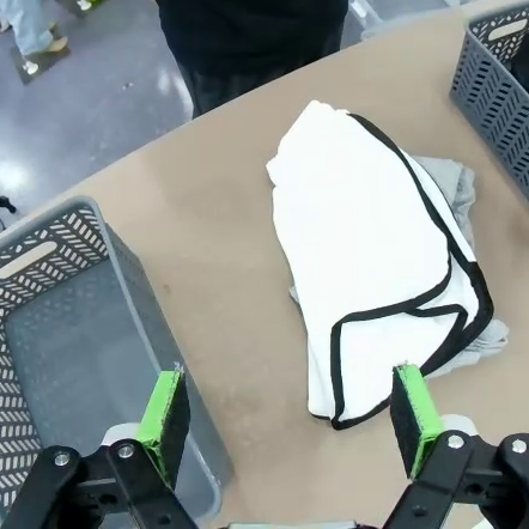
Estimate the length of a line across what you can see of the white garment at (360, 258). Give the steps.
Actual size ≈ 18.1 cm
Edge pixels: (292, 271), (465, 239)
Size in pixels = √((465 − 292)² + (271 − 239)²) = 176 px
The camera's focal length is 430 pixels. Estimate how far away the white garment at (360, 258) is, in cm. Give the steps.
Depth = focal length × actual size ÷ size in pixels = 430 × 18.1 ÷ 176 = 44.2 cm
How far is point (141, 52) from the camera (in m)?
1.755
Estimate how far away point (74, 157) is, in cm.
159.6
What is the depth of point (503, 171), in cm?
49.2
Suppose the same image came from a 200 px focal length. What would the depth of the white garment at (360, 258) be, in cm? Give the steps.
Depth = focal length × actual size ÷ size in pixels = 200 × 18.1 ÷ 176 = 20.6 cm
